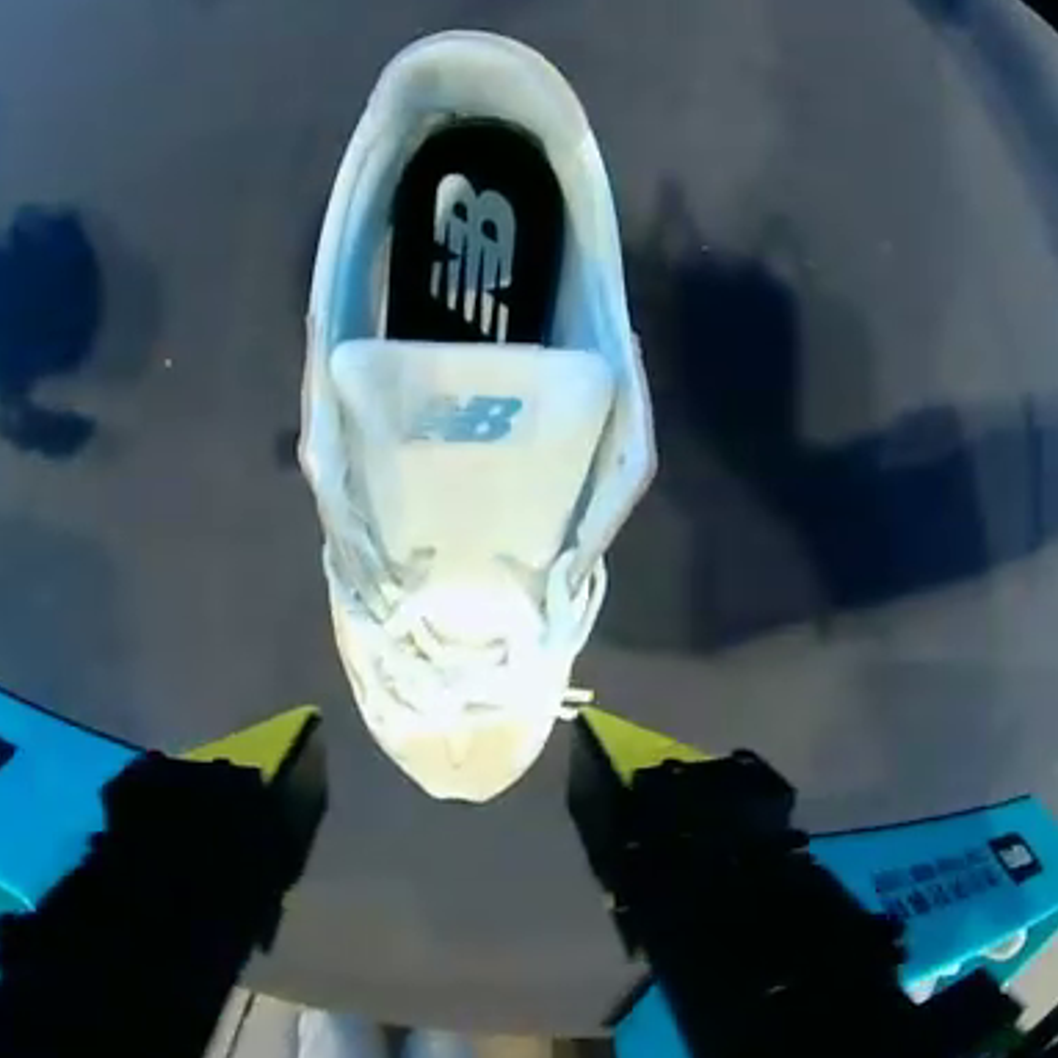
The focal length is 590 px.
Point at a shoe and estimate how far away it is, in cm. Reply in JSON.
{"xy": [476, 410], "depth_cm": 13.6}
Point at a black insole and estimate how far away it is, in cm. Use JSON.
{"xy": [476, 241], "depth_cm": 18.9}
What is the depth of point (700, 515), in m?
0.249
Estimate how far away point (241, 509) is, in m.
0.266
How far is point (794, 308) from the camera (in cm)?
22.2
